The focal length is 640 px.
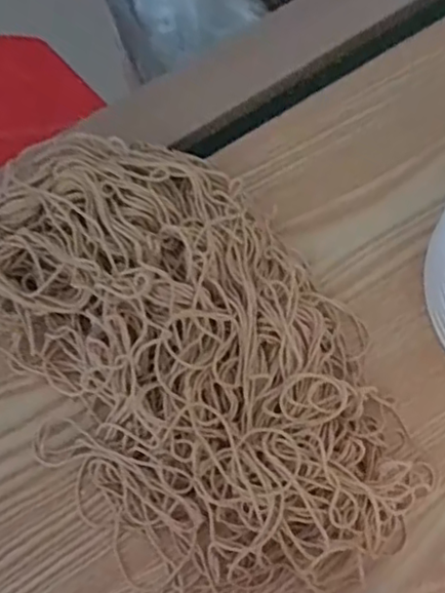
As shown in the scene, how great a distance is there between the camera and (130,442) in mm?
345

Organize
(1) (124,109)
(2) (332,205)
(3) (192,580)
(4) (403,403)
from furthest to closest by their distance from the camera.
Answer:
(1) (124,109) > (2) (332,205) > (4) (403,403) > (3) (192,580)

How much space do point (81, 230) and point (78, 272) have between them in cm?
2.3

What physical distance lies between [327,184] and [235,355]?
143 mm

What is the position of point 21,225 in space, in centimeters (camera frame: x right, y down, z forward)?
(-11.0, -3.5, 38.2)

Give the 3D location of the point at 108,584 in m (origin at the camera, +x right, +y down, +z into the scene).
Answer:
(-0.064, 0.158, 0.334)

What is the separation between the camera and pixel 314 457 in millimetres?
314

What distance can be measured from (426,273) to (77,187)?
207 millimetres

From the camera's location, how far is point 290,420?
1.083 feet

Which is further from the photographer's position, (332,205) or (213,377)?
(332,205)

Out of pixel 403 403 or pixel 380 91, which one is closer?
pixel 403 403

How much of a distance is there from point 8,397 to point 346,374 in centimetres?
19.8

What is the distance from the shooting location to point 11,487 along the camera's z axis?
363 mm

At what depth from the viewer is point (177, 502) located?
0.33 m

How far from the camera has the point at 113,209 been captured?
0.37 meters

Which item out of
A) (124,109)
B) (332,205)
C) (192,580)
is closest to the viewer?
(192,580)

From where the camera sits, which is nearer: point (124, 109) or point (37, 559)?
point (37, 559)

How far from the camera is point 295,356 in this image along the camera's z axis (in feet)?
1.12

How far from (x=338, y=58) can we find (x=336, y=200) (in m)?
0.11

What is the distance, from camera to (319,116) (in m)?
0.45

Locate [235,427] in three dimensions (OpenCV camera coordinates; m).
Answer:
(0.007, 0.070, 0.336)

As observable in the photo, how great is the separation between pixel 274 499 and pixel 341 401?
0.07 meters

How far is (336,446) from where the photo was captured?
32.0 cm
